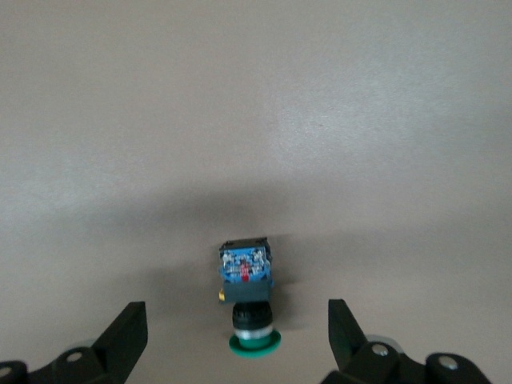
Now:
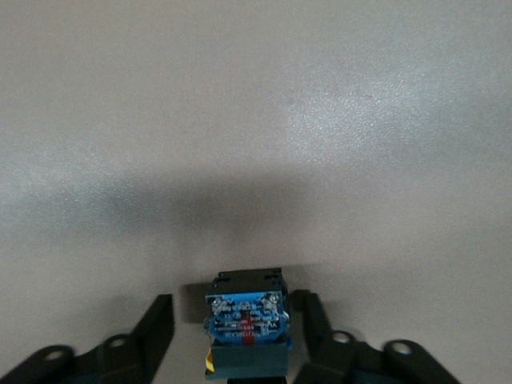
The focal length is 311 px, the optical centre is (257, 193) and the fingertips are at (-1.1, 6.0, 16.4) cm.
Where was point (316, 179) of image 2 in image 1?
[288, 179]
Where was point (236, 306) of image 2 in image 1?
[237, 257]
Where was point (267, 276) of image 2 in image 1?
[257, 241]
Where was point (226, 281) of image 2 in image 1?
[230, 244]
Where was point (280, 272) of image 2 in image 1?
[266, 239]
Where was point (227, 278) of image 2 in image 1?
[231, 243]
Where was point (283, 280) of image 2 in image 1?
[268, 243]
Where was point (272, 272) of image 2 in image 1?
[260, 239]
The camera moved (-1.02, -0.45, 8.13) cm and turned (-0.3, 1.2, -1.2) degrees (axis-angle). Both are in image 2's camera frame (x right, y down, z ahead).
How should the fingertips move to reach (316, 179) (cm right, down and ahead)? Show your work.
Same point in image 1: (288, 179)
Lens distortion: small
With the camera's turn undone = (288, 179) rotated by (0.3, -1.2, 1.2) degrees = (282, 178)
Parallax in x = 282 - 316 = -34 px
Pixels from centre = 282 - 257 = 25 px
Depth = (focal length * move right - pixels from centre * move ahead) / parallax = (311 * (-1.02) - 25 * 8.13) / (-34) = (-317.22 - 203.25) / (-34) = -520.47 / (-34) = 15.3 cm
Right of the camera = (x - centre x) * depth / focal length = (316 - 257) * 15.3 / 311 = 2.9 cm
Down from the camera = (y - centre y) * depth / focal length = (179 - 193) * 15.3 / 311 = -0.7 cm
Offset = (right, down, depth) - fingertips = (2.9, -0.7, 15.3) - (-1.1, 6.0, 16.4) = (4.0, -6.7, -1.1) cm
Is that point where the fingertips would close? no
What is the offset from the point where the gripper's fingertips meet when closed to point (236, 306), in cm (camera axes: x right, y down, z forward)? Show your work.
Same point in image 1: (237, 257)
Lens distortion: small
With the camera's turn undone = (237, 257) rotated by (0.3, -1.2, 1.2) degrees = (229, 255)
Parallax in y = 255 - 306 = -51 px
Pixels from centre = 255 - 193 = 62 px
Depth = (focal length * move down - pixels from centre * move ahead) / parallax = (311 * (-0.45) - 62 * 8.13) / (-51) = (-139.95 - 504.06) / (-51) = -644.01 / (-51) = 12.6 cm
Right of the camera = (x - centre x) * depth / focal length = (236 - 257) * 12.6 / 311 = -0.9 cm
Down from the camera = (y - centre y) * depth / focal length = (306 - 193) * 12.6 / 311 = 4.6 cm
Offset = (right, down, depth) - fingertips = (-0.9, 4.6, 12.6) - (-1.1, 6.0, 16.4) = (0.2, -1.4, -3.8) cm
Is that point where the fingertips would close? maybe
